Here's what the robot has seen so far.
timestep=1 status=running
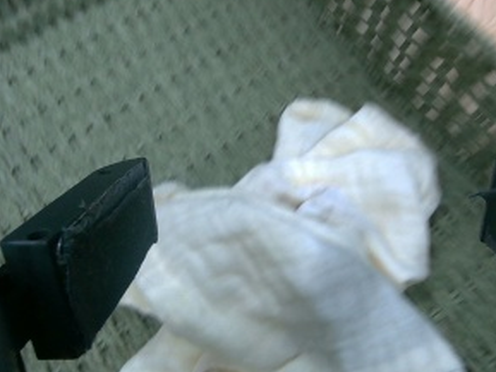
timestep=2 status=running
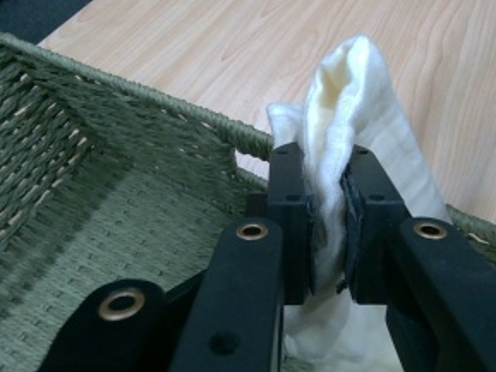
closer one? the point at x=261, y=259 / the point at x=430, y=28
point at x=261, y=259
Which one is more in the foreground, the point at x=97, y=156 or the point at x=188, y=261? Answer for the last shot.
point at x=188, y=261
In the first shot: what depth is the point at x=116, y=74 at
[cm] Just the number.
21.3
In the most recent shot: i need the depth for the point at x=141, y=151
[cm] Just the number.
26.7
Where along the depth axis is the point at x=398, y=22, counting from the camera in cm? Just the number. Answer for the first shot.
15.5
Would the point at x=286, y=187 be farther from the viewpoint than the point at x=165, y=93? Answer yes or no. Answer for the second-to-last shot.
No
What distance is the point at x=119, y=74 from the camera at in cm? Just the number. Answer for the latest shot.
37.2
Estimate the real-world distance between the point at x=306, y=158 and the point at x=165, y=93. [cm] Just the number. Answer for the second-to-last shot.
9.0
